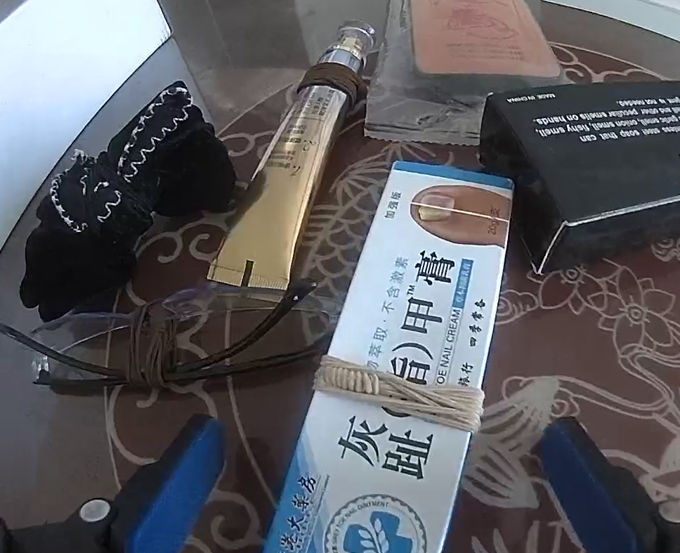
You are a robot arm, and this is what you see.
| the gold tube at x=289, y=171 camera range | 16.3 centimetres. |
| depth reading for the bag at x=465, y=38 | 19.4 centimetres. |
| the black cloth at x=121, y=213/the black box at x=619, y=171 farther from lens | The black cloth. |
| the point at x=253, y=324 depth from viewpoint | 14.6 centimetres. |
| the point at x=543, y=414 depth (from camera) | 11.4 centimetres. |
